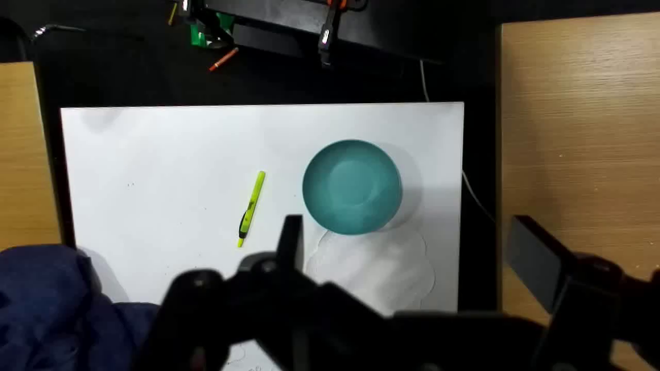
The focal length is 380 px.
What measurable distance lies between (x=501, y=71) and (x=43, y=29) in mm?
1550

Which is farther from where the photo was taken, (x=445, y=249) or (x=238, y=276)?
(x=445, y=249)

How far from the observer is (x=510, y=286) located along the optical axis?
0.755m

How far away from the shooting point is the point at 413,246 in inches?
29.71

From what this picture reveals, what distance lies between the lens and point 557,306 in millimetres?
91

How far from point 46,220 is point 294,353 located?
2.713 ft

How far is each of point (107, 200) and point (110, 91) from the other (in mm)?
1018

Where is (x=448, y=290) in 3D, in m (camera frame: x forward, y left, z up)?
(0.767, -0.232, -0.209)

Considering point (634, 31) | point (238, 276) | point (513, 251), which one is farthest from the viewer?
point (634, 31)

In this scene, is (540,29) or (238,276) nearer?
(238,276)

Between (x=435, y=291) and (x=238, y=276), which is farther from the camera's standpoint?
(x=435, y=291)

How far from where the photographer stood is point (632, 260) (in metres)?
0.741

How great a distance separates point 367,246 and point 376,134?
22.2 cm

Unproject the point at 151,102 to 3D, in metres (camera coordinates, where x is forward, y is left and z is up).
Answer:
(1.534, 0.737, 0.343)

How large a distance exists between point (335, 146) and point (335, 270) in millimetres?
248

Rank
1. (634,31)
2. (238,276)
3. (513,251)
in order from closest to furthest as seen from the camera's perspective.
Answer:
(238,276) < (513,251) < (634,31)

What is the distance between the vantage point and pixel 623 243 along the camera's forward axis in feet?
2.411

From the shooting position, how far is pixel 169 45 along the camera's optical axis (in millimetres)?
1501

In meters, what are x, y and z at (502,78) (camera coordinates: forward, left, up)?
(0.689, -0.307, 0.199)

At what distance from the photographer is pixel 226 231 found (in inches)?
29.04

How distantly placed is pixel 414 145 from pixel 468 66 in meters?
0.931

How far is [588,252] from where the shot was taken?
73.9cm

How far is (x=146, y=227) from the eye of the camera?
735 mm
